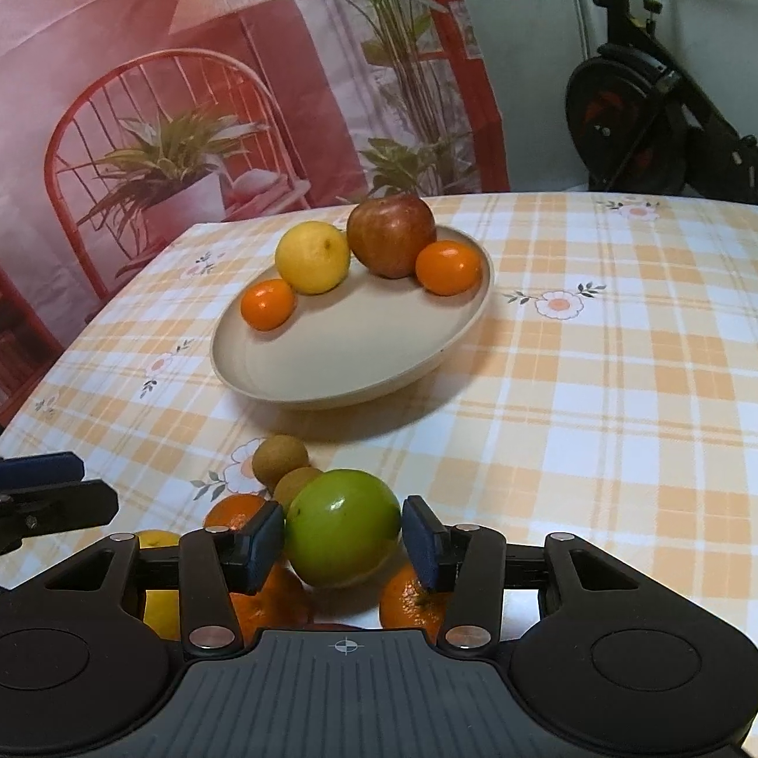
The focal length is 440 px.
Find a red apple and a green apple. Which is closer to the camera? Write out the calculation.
Red apple: pixel (392, 235), depth ≈ 27.6 cm
Green apple: pixel (342, 528), depth ≈ 12.9 cm
Comparison: 12.9 < 27.6
Answer: green apple
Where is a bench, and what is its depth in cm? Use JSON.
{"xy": [653, 379], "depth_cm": 18.5}
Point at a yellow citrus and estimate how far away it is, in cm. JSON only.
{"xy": [312, 257], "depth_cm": 29.8}
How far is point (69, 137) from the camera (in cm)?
47.8
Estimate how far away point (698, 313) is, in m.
0.197
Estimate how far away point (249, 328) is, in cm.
32.7
